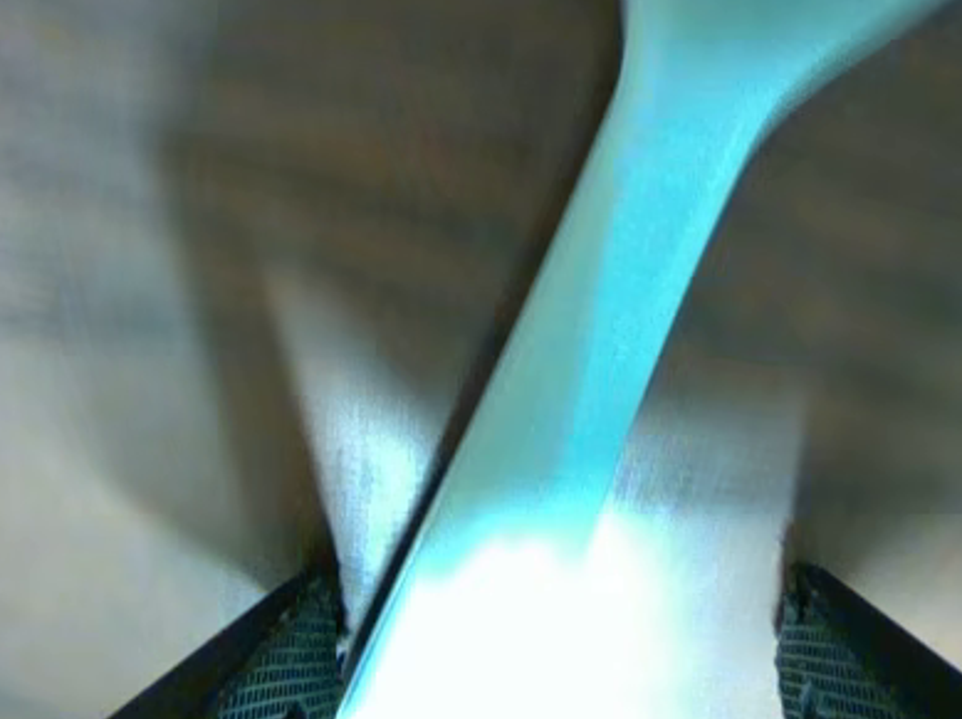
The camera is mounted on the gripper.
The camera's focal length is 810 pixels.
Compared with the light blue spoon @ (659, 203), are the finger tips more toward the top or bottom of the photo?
bottom
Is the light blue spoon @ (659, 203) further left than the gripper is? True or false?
false
